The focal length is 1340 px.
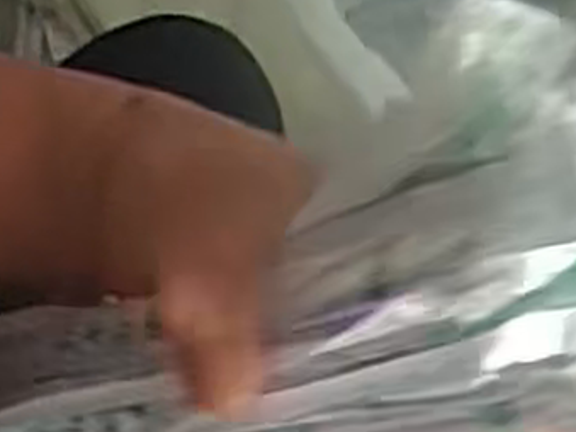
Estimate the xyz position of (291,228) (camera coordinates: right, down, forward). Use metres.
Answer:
(0.001, 0.003, 0.300)

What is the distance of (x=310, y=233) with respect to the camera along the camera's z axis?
0.970 ft

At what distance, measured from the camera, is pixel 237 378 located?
297 mm

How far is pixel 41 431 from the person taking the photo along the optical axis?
34.8 centimetres

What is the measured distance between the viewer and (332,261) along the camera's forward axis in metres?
0.287

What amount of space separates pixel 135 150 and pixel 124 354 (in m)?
0.057

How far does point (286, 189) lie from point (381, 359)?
5.2cm

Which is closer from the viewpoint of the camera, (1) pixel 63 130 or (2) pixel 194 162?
(2) pixel 194 162

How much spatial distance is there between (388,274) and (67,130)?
13.4cm

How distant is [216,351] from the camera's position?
0.295 meters

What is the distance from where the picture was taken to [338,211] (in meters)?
0.295

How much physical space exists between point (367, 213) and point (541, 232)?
55 mm

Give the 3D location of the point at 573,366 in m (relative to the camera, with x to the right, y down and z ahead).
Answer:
(0.052, 0.028, 0.256)

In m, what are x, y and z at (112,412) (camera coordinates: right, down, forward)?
(-0.043, 0.049, 0.330)

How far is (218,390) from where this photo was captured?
0.989 ft

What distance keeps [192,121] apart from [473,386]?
12.0 centimetres

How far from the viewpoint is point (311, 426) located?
0.294m

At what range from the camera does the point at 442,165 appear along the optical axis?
0.275 meters

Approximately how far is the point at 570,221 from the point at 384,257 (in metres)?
0.051
